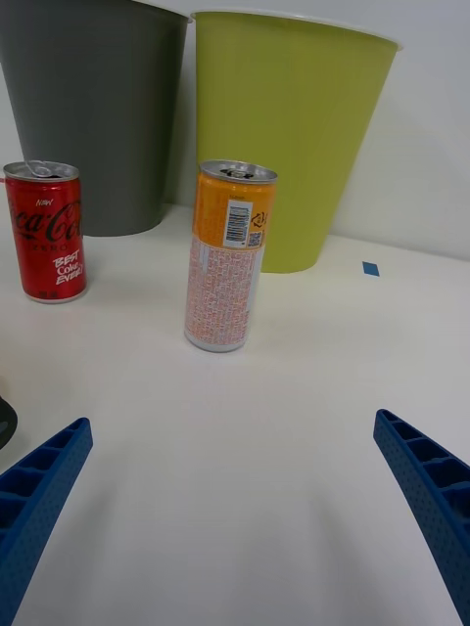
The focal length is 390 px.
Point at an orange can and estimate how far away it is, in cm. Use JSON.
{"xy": [226, 256], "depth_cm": 25.1}
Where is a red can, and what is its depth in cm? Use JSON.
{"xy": [46, 232], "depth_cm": 28.8}
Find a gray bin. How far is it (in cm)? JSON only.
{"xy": [93, 108], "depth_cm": 37.0}
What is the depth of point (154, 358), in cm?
28.4
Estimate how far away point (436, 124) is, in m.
0.48
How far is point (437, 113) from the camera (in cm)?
48.0
